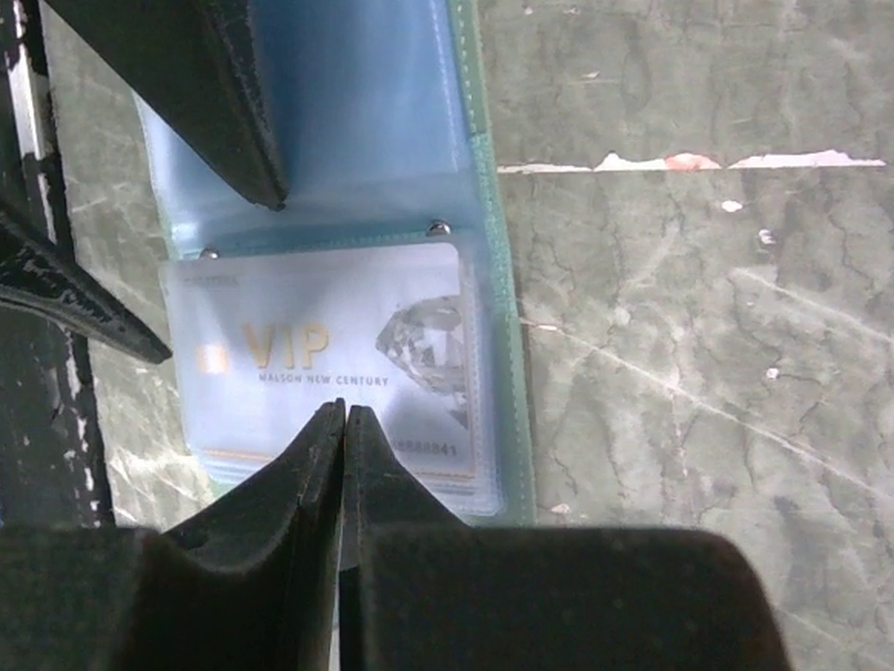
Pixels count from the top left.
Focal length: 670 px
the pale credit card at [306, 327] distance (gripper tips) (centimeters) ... 3.3
